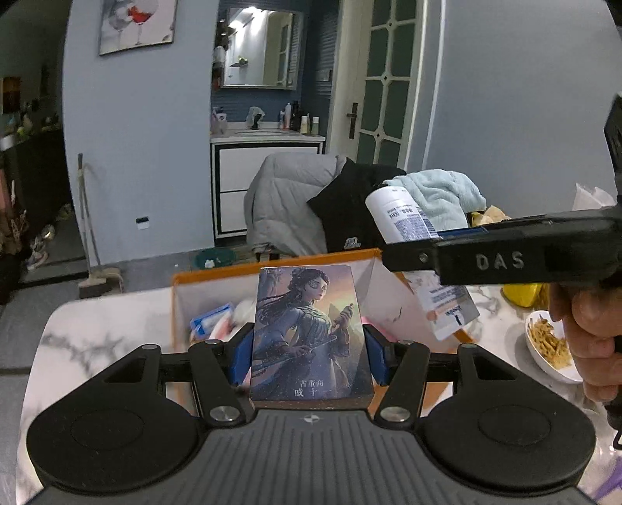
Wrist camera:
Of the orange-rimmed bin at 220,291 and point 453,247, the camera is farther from the orange-rimmed bin at 220,291.
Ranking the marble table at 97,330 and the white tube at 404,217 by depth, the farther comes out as the marble table.
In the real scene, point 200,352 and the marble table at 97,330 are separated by 0.414 meters, point to point.
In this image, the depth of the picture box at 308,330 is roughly 0.134 meters.
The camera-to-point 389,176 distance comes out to 0.798 meters.
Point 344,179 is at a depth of 0.838 meters.
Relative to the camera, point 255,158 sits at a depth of 1.745 meters.
